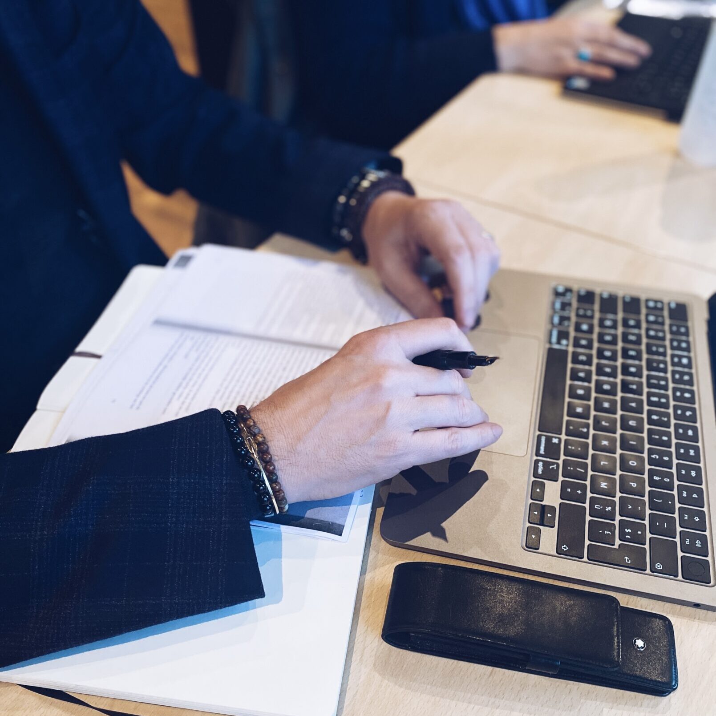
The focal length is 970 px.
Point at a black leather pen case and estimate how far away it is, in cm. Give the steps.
Pixel: (528, 626)
Endpoints: (389, 598), (674, 659)
Span in the image = sqrt((674 - 389)**2 + (659 - 598)**2) = 291 px
Actual span ~ 15.8 cm
Distance = focal length * actual span / span in the image = 970 * 15.8 / 291 = 52.7 cm
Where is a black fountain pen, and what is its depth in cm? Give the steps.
Pixel: (454, 360)
Endpoints: (412, 359), (496, 359)
Span in the image = 496 - 412 = 84 px
Actual span ~ 5.1 cm
Distance = focal length * actual span / span in the image = 970 * 5.1 / 84 = 58.9 cm
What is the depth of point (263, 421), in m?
0.590
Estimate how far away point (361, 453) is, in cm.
57.4
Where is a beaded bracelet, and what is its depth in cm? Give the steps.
Pixel: (256, 461)
Endpoints: (237, 408), (277, 514)
Span in the image = sqrt((277 - 237)**2 + (514 - 408)**2) = 113 px
Actual span ~ 6.7 cm
Distance = focal length * actual span / span in the image = 970 * 6.7 / 113 = 57.5 cm
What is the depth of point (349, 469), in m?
0.574
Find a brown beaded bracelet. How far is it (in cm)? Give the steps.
Pixel: (262, 457)
Endpoints: (240, 405), (285, 511)
Span in the image = sqrt((285 - 240)**2 + (511 - 405)**2) = 115 px
Actual span ~ 6.8 cm
Distance = focal length * actual span / span in the image = 970 * 6.8 / 115 = 57.4 cm
